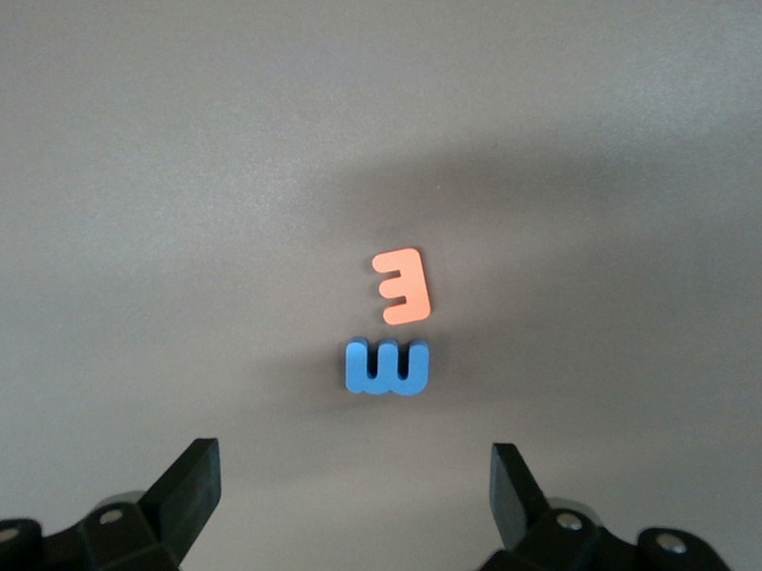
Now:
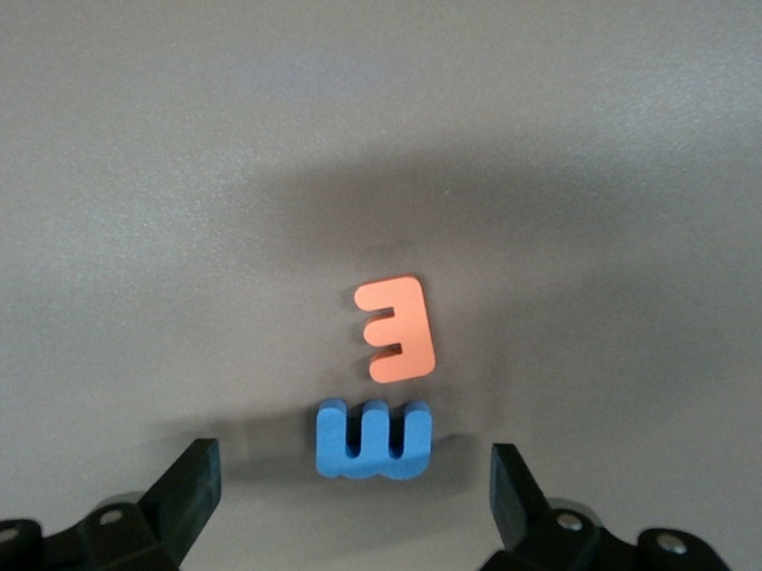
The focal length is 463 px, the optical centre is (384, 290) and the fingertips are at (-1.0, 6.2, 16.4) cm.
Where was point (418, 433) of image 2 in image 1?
[418, 362]
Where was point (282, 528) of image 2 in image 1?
[322, 431]
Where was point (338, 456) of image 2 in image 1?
[361, 378]
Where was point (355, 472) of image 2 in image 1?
[374, 389]
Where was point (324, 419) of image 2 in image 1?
[351, 352]
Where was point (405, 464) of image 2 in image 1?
[409, 384]
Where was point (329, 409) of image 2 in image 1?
[354, 345]
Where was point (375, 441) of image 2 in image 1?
[388, 368]
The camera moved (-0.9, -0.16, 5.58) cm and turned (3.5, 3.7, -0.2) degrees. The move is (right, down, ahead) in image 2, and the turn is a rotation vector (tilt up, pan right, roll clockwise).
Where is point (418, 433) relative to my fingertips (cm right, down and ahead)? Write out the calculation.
In image 1: (418, 362)
Lens distortion: small
Corrected for the turn = (418, 362) rotated by (-3.5, -3.7, 0.2) degrees = (388, 391)
Disparity in y = 391 − 433 = -42 px
Pixels from centre = 391 − 290 = 101 px
Depth = (focal length × move down − pixels from centre × move ahead) / disparity = (463 × (-0.16) − 101 × 5.58) / (-42) = (-74.08 − 563.58) / (-42) = -637.66 / (-42) = 15.2 cm
Right of the camera = (x − centre x) × depth / focal length = (418 − 384) × 15.2 / 463 = 1.1 cm
Down from the camera = (y − centre y) × depth / focal length = (433 − 290) × 15.2 / 463 = 4.7 cm
Offset = (right, down, depth) − fingertips = (1.1, 4.7, 15.2) − (-1.0, 6.2, 16.4) = (2.1, -1.5, -1.2) cm
Would closing now pinch that exact spot? maybe
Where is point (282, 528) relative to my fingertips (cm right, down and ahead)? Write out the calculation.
In image 1: (322, 431)
Lens distortion: small
Corrected for the turn = (322, 431) rotated by (-3.5, -3.7, 0.2) degrees = (289, 464)
Disparity in y = 464 − 528 = -64 px
Pixels from centre = 464 − 290 = 174 px
Depth = (focal length × move down − pixels from centre × move ahead) / disparity = (463 × (-0.16) − 174 × 5.58) / (-64) = (-74.08 − 970.92) / (-64) = -1045 / (-64) = 16.3 cm
Right of the camera = (x − centre x) × depth / focal length = (282 − 384) × 16.3 / 463 = -3.6 cm
Down from the camera = (y − centre y) × depth / focal length = (528 − 290) × 16.3 / 463 = 8.4 cm
Offset = (right, down, depth) − fingertips = (-3.6, 8.4, 16.3) − (-1.0, 6.2, 16.4) = (-2.6, 2.2, -0.1) cm
Would closing now pinch that exact spot? no
